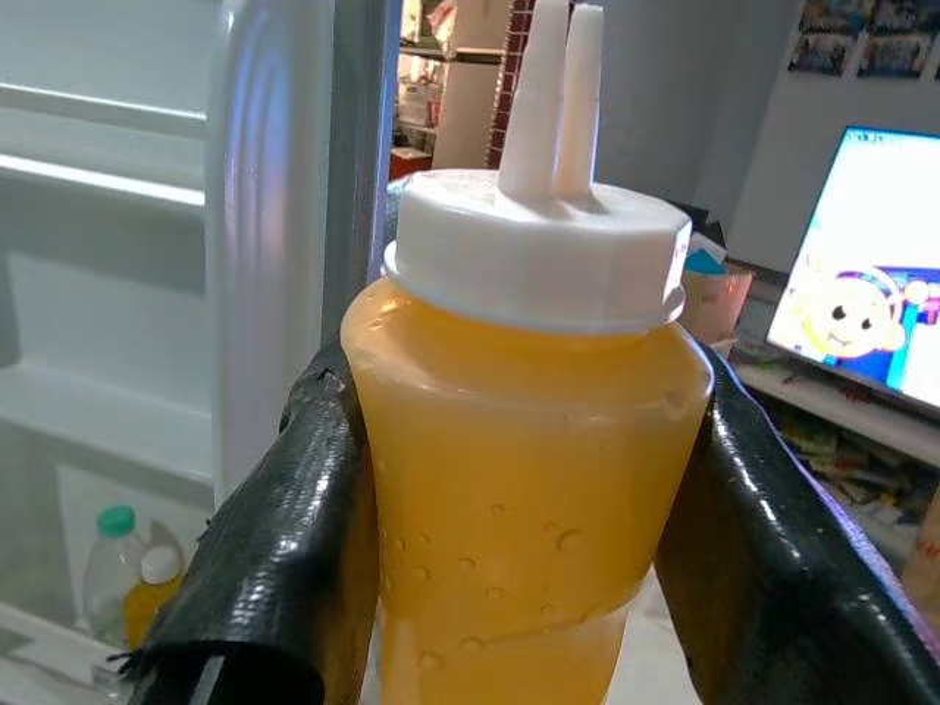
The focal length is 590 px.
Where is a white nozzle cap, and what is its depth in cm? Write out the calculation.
Pixel: (162, 561)
Edges: (160, 547), (160, 583)
Span in the image = 583 - 547 = 36 px
Actual span ≈ 3.2 cm
Distance = focal length * actual span / span in the image = 590 * 3.2 / 36 = 52.4 cm
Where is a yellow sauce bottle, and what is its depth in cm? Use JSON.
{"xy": [533, 388], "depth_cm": 6.1}
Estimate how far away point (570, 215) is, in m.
0.06
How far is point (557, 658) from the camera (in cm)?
8.2
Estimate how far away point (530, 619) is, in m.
0.08
